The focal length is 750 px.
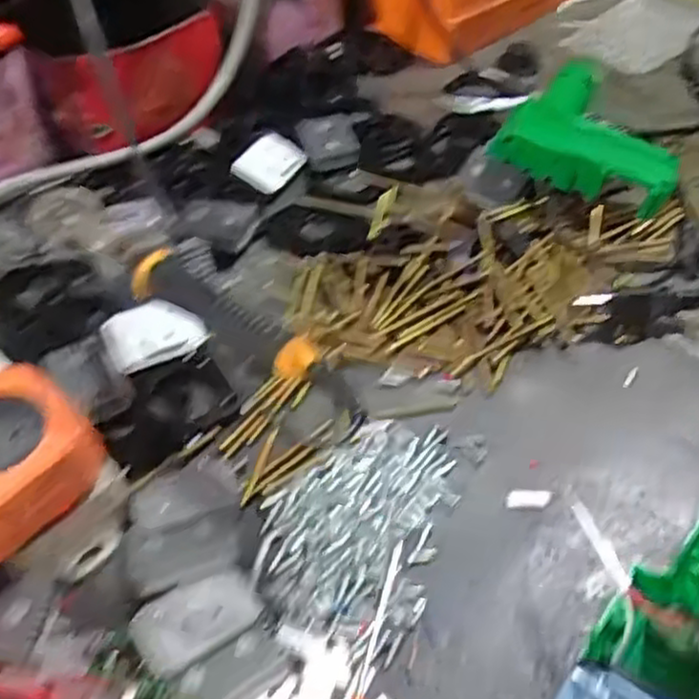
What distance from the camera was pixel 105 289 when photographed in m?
0.437

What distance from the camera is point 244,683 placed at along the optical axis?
29.5 centimetres

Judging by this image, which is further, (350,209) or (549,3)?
(549,3)

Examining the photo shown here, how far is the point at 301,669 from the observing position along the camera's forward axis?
302 mm

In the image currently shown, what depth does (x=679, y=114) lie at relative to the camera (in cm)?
59.8

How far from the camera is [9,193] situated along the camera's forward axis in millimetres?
500

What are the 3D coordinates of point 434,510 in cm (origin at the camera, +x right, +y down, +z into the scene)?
(4.0, 7.6, 35.3)

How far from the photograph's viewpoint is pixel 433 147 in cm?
55.6

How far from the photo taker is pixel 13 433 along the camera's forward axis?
1.031 ft

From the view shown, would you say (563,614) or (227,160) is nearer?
(563,614)

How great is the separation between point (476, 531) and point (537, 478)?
0.045 m

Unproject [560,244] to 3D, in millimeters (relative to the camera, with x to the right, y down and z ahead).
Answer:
(133, -65, 467)

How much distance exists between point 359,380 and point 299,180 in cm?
18.2

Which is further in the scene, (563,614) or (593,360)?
(593,360)

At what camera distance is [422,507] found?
0.354 m

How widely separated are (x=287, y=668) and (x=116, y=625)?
75 mm

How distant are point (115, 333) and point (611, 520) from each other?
0.275 metres

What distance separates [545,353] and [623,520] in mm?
108

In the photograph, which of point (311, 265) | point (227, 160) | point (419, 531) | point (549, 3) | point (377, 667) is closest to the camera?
point (377, 667)

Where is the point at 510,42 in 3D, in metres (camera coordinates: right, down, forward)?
(0.141, -0.266, 0.652)

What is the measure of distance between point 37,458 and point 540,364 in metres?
0.259

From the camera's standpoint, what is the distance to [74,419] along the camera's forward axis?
0.322 m

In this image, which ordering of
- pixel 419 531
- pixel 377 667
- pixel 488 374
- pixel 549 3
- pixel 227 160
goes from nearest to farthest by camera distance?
pixel 377 667
pixel 419 531
pixel 488 374
pixel 227 160
pixel 549 3
